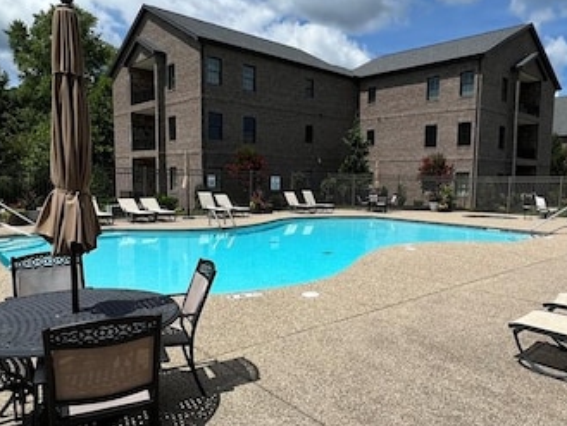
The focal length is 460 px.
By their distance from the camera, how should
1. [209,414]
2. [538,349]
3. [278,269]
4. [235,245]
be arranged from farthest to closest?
1. [235,245]
2. [278,269]
3. [538,349]
4. [209,414]

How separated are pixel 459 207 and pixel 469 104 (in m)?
5.73

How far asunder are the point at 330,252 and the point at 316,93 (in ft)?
55.1

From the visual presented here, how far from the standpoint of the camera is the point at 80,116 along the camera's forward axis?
3609 millimetres

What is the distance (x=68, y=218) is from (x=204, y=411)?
174 centimetres

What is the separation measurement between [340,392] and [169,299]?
1.64 meters

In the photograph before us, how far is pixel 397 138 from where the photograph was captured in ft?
92.2

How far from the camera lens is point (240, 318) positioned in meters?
5.67

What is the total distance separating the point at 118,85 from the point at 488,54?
21634 millimetres

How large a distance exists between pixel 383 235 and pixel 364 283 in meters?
10.1

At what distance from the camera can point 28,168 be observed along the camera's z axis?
24.7 m

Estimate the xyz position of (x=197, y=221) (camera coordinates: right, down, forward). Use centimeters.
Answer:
(-336, 36, 1902)

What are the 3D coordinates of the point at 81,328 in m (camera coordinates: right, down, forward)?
(-1.01, 0.59, 2.45)

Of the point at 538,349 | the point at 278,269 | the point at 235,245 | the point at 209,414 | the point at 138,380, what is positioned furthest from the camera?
the point at 235,245

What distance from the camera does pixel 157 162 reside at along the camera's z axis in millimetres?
26158

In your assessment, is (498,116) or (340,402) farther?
(498,116)

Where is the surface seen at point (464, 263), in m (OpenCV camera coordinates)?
(3.68, 1.01, 9.07)

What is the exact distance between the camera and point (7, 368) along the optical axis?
11.0 ft

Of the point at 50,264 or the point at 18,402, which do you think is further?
the point at 50,264

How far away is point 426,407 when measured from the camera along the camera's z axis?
336 cm

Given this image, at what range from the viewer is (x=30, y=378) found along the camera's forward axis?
316 cm

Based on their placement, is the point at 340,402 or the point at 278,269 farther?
the point at 278,269

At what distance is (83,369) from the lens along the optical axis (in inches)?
99.4
